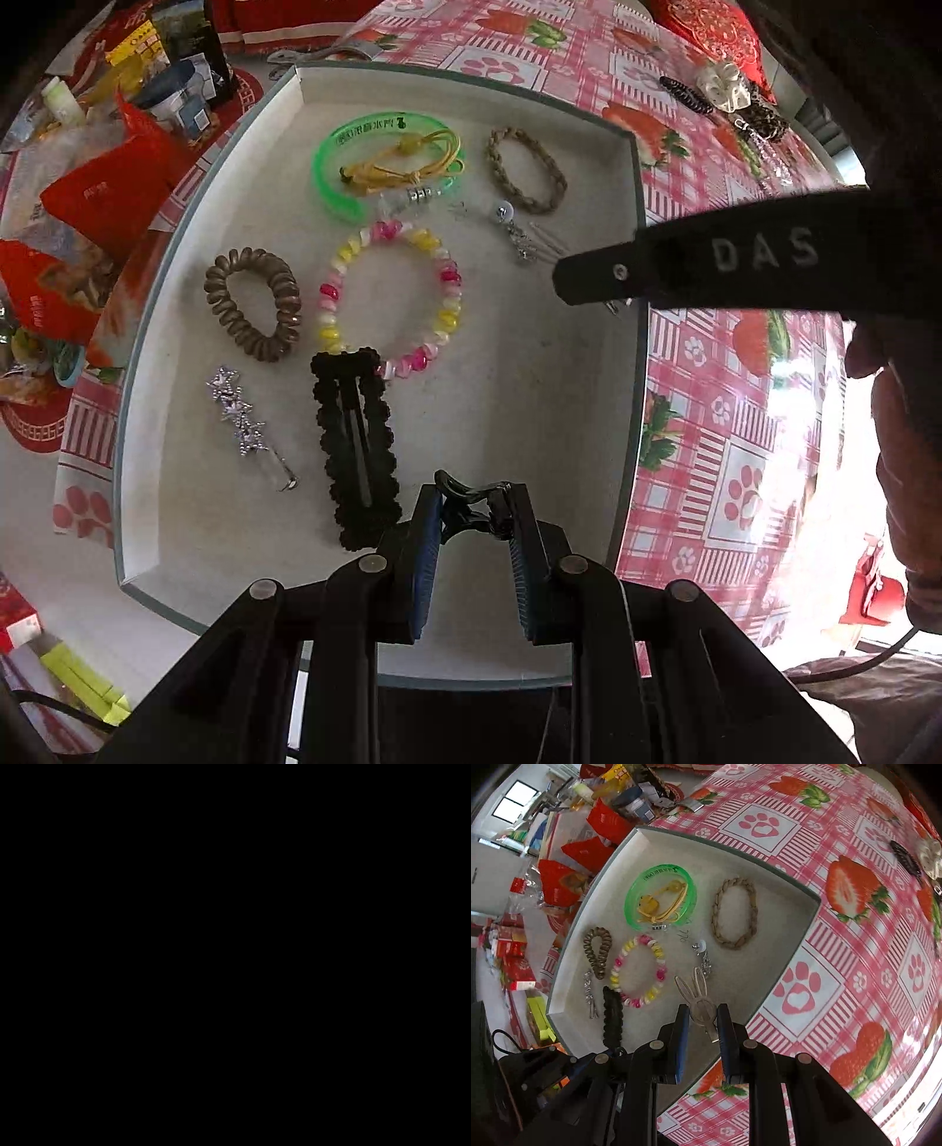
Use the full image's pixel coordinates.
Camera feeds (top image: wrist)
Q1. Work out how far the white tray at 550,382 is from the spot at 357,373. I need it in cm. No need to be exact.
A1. 8 centimetres.

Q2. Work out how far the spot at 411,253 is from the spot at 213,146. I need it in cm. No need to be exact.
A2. 16 centimetres.

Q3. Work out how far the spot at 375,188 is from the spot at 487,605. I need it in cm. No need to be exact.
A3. 20 centimetres.

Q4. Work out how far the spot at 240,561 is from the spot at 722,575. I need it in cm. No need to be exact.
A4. 28 centimetres.

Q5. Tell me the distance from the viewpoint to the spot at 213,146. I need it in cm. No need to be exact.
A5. 14 centimetres.

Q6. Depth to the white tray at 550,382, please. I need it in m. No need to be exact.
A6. 0.16 metres.

